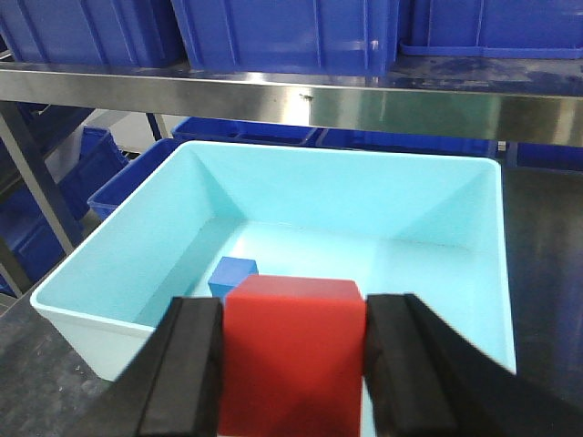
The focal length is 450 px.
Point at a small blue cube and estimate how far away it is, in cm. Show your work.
Location: (231, 273)
Edges: (209, 289), (248, 259)
Size in the image = √((248 − 209)² + (289 − 259)²) = 49 px
Physical size ≈ 4.4 cm
Distance = focal length × physical size ÷ size in the image = 450 × 4.4 ÷ 49 = 40.4 cm
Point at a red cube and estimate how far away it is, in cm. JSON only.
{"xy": [289, 350], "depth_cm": 10.4}
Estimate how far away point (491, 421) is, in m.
0.062
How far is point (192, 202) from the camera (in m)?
0.497
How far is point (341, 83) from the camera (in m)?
0.591
